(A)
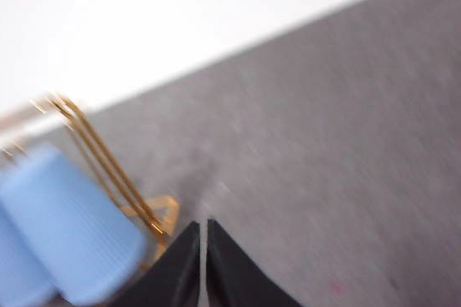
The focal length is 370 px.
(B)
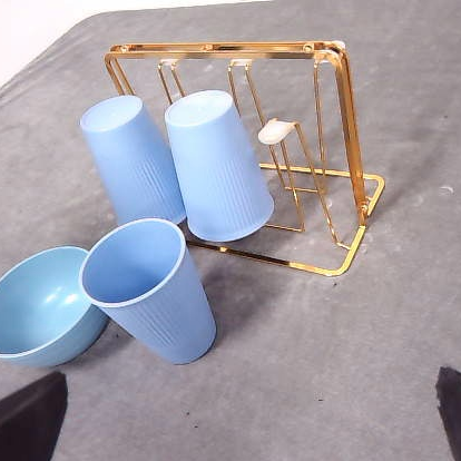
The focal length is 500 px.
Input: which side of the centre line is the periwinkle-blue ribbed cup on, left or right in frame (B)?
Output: left
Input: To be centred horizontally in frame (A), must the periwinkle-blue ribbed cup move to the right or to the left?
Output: right
